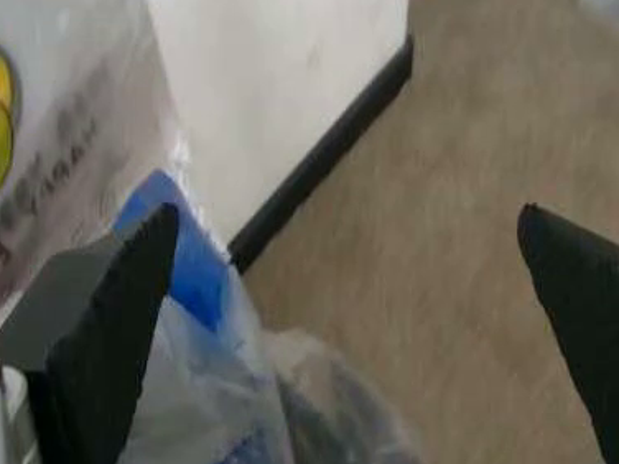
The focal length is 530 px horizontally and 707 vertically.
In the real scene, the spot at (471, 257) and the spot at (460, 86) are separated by 9 inches, point to point.
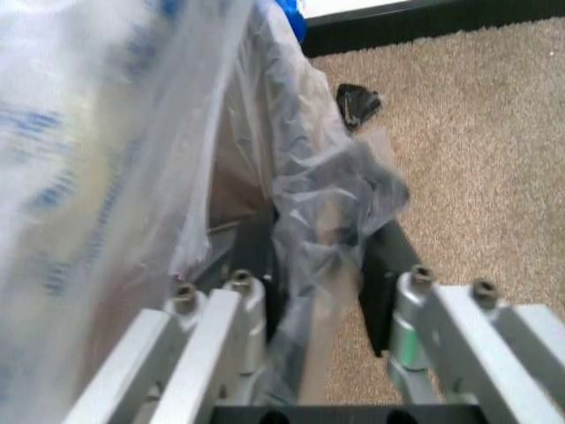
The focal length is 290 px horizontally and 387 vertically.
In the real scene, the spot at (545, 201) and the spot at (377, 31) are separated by 10 inches, point to point.
